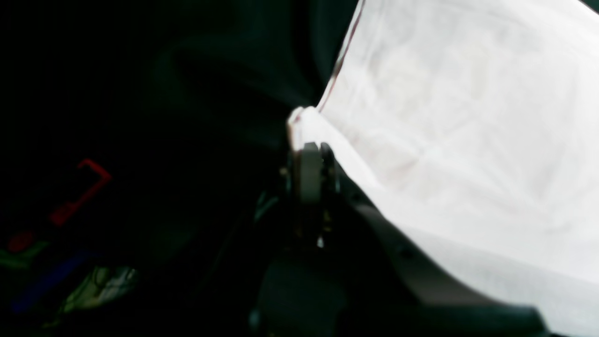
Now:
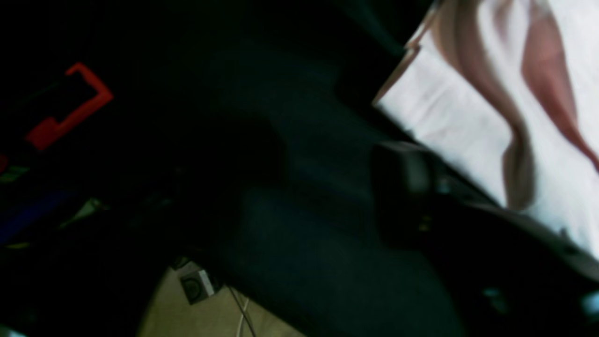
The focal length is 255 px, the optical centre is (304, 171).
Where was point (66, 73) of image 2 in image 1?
[77, 167]
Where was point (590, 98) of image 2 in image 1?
[465, 116]
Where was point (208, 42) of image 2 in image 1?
[180, 127]
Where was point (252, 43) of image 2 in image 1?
[211, 122]
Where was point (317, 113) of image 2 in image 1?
[265, 163]
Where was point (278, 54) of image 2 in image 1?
[231, 126]
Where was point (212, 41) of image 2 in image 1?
[182, 125]
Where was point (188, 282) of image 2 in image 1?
out of view
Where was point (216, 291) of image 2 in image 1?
out of view
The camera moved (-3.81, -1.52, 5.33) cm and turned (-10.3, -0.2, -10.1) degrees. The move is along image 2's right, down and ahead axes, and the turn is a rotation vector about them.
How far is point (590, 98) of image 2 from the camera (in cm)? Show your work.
In image 1: (465, 116)
Lens distortion: too large to triangulate
Estimated depth: about 17.4 cm
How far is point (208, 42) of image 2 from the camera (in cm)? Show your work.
In image 1: (180, 127)
Lens distortion: small
With the camera's turn undone = (180, 127) rotated by (10.3, 0.2, 10.1) degrees = (188, 55)
Disparity in x = 188 - 208 = -20 px
Pixels from centre = 188 - 304 = -116 px
Depth = (focal length * move right - pixels from centre * move ahead) / disparity = (255 * (-3.81) - (-116) * 5.33) / (-20) = (-971.55 - (-618.28)) / (-20) = -353.27 / (-20) = 17.7 cm
